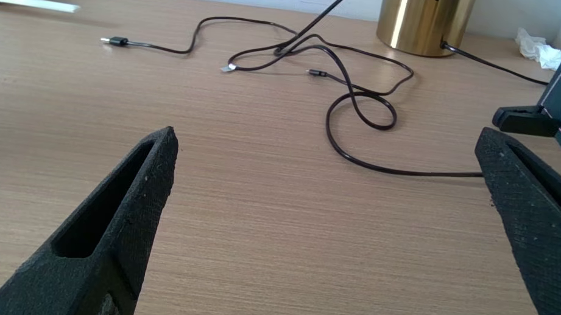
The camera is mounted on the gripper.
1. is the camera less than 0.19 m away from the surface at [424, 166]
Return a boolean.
false
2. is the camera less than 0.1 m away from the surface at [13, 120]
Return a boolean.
false
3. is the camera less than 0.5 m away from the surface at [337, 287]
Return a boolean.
true
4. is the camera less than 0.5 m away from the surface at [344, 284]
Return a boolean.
true
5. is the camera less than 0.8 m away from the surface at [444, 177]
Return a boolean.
true
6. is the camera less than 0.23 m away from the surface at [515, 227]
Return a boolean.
true
